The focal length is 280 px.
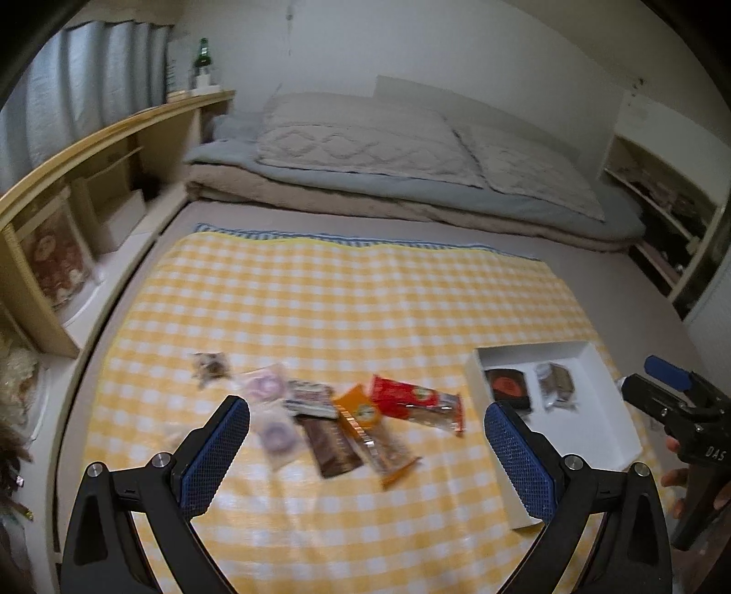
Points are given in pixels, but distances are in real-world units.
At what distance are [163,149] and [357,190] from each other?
0.694 m

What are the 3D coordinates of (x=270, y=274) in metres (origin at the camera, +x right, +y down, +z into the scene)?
(-0.178, -0.080, 0.519)

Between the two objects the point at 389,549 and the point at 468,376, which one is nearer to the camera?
the point at 389,549

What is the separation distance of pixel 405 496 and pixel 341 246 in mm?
499

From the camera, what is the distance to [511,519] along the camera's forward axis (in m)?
0.264

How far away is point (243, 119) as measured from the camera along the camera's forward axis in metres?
0.788

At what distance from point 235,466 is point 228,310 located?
0.255m

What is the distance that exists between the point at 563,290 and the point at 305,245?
26.93 inches

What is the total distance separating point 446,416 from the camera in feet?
1.235

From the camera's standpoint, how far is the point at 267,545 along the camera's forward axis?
0.219 m

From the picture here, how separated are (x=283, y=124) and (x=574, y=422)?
1.084 metres

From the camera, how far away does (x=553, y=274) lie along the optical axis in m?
0.712

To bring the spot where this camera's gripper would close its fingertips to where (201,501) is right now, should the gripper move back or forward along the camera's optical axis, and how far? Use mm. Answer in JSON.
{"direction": "back", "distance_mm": 69}

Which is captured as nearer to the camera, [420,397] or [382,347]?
[420,397]

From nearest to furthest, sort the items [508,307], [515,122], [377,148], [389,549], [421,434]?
[389,549] → [421,434] → [508,307] → [377,148] → [515,122]

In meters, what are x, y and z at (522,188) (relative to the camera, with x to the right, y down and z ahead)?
(0.570, -0.465, 0.861)

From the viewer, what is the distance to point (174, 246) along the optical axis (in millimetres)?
504

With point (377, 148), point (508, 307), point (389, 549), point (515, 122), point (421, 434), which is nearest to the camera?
point (389, 549)

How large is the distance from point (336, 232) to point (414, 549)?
26.52 inches

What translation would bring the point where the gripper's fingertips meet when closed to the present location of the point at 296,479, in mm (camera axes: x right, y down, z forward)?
(-77, 149, 154)

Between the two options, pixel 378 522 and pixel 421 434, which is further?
pixel 421 434

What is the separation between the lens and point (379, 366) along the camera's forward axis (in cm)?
42.7

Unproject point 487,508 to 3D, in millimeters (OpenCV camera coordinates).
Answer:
(153, 239, 281)

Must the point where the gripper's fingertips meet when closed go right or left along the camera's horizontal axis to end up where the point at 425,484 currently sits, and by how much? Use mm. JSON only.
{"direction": "right", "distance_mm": 74}

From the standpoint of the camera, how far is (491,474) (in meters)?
0.319

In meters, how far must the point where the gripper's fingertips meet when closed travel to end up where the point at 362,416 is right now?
0.230

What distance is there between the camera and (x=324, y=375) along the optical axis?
1.309ft
